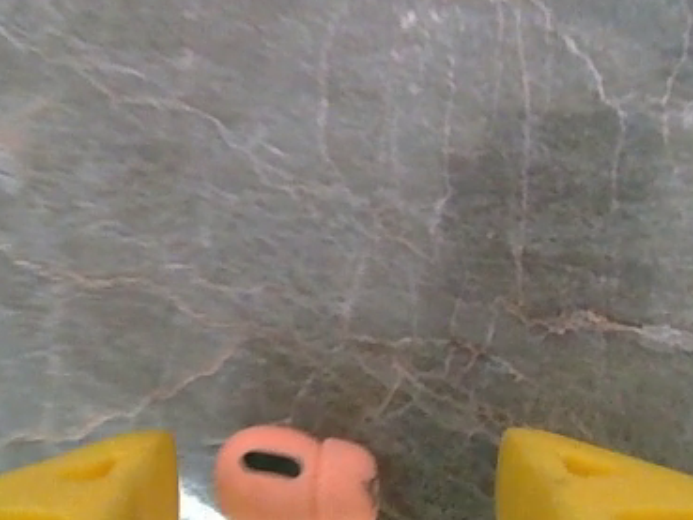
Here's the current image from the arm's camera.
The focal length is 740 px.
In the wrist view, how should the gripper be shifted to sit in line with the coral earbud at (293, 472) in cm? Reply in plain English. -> For a straight-on approach to the coral earbud at (293, 472), shift the end effector 0.6 centimetres left and 0.5 centimetres down.
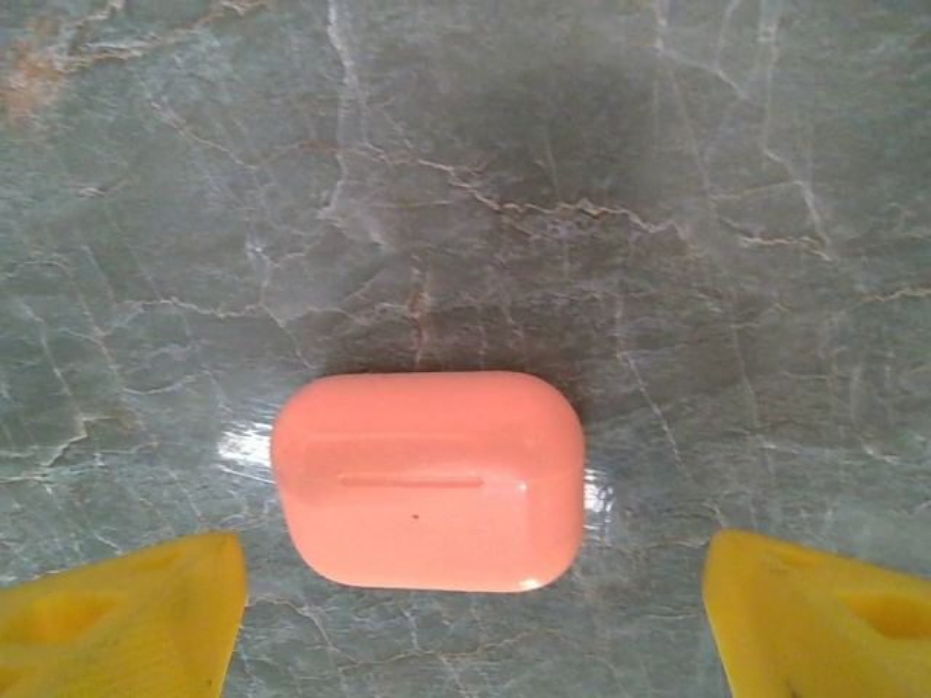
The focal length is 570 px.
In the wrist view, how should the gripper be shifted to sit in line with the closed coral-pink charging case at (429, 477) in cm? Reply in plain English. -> For a straight-on approach to the closed coral-pink charging case at (429, 477), shift the end effector 0.8 centimetres left and 0.8 centimetres up.
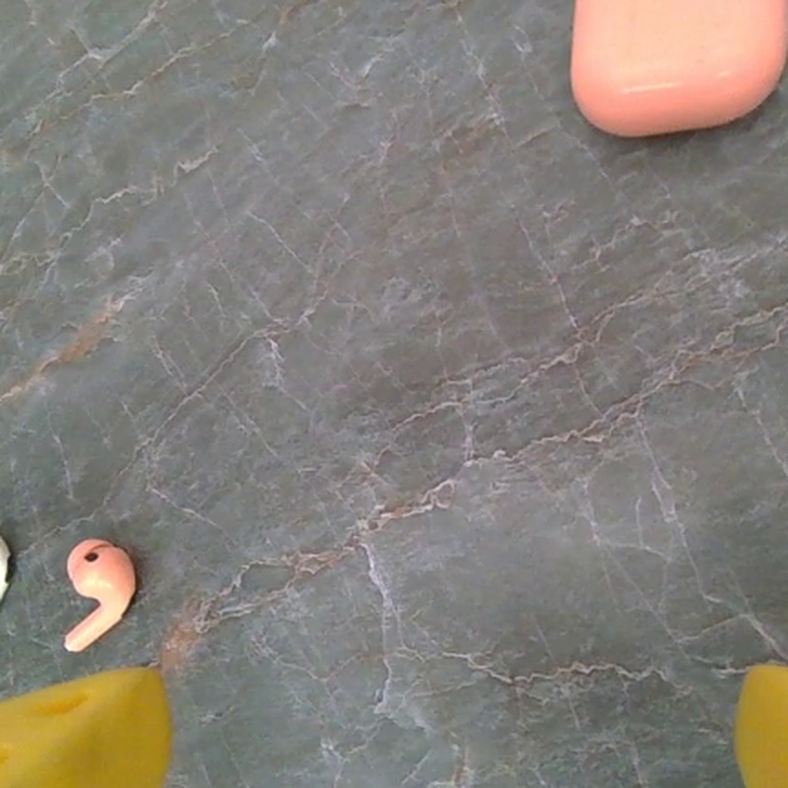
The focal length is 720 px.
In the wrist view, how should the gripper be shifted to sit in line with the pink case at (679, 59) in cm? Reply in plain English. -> For a straight-on approach to the pink case at (679, 59), shift the end effector 4.7 centimetres right and 7.8 centimetres up.
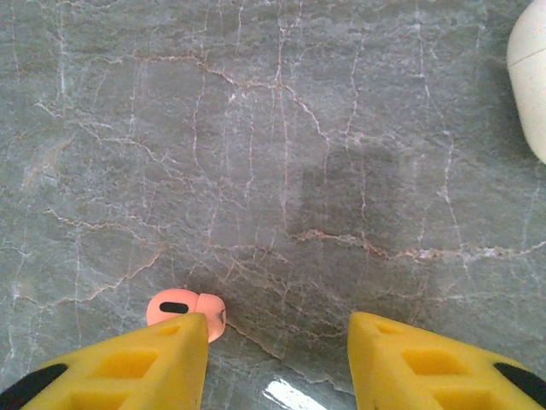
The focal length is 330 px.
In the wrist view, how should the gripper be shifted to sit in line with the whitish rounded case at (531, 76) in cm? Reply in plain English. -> For a straight-on approach to the whitish rounded case at (531, 76), shift the end effector 5.5 centimetres right and 6.6 centimetres up.
